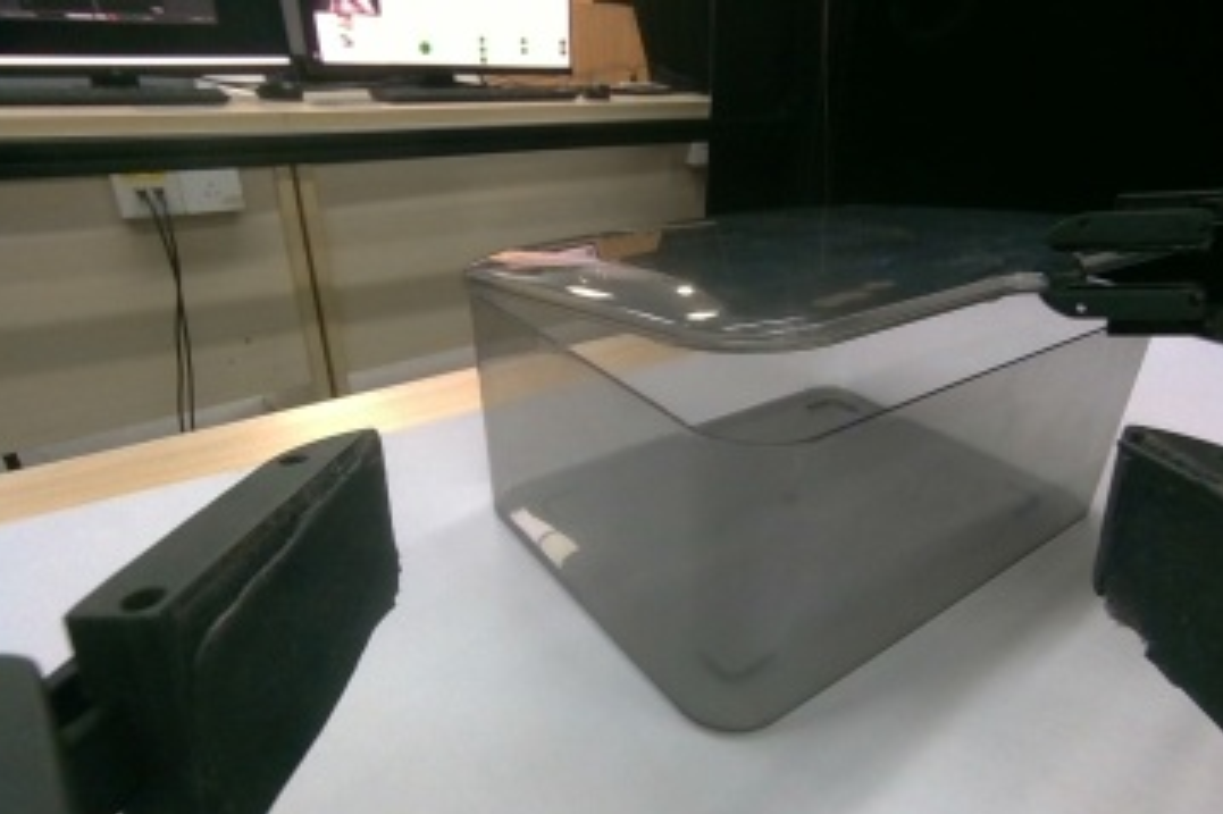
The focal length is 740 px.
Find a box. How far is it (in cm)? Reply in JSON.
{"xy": [802, 410], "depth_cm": 40.9}
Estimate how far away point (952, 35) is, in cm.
136.2
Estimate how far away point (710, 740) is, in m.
0.21
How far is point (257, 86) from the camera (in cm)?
145.3
